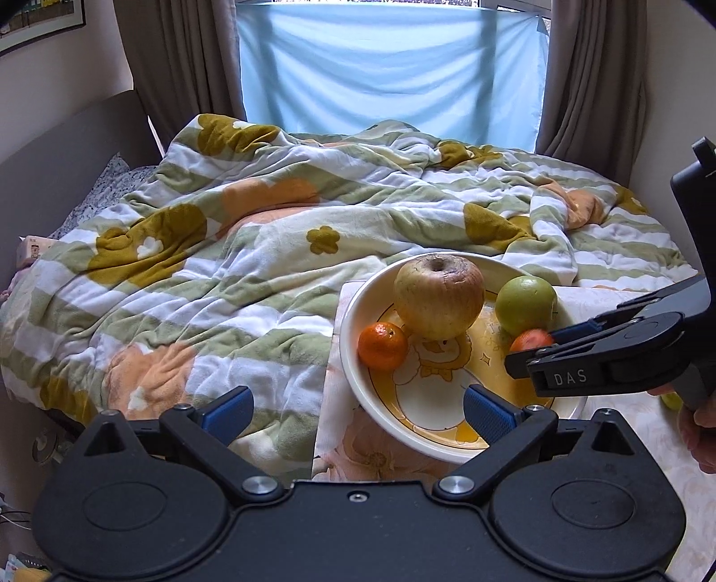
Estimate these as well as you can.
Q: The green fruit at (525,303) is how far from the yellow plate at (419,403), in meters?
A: 0.111 meters
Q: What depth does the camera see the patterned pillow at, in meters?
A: 0.844 meters
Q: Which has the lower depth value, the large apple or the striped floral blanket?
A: the large apple
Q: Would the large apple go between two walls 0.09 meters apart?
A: yes
